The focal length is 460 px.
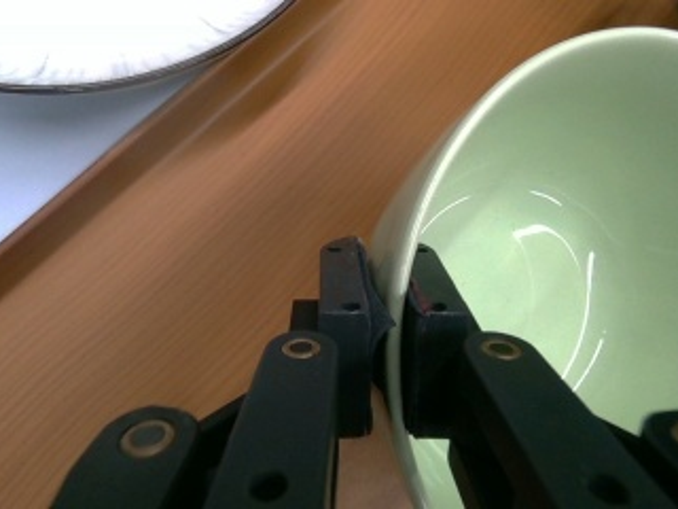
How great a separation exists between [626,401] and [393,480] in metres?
0.088

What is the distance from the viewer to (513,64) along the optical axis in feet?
0.611

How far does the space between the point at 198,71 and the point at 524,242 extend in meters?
0.128

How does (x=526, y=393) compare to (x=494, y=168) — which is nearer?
(x=526, y=393)

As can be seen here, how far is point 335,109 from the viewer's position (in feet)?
0.537

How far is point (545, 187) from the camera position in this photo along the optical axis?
16.6 centimetres

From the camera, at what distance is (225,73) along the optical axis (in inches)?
5.72

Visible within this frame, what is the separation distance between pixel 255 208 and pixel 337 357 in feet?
0.303

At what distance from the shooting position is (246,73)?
6.00 inches

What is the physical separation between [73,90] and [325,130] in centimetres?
7.9

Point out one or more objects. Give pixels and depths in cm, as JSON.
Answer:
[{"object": "tray", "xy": [145, 264], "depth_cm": 14.1}, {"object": "bowl", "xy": [600, 234], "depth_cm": 17.0}, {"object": "plate", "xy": [68, 43], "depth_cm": 13.5}]

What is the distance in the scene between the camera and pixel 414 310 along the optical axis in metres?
0.080

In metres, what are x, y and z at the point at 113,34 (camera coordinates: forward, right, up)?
(0.140, -0.070, 0.068)

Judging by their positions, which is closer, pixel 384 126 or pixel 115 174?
pixel 115 174

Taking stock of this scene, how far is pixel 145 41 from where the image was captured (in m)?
0.141

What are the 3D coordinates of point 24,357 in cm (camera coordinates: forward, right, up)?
(12.9, -9.0, -3.0)

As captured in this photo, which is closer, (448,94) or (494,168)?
(494,168)

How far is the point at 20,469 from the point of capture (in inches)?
4.95
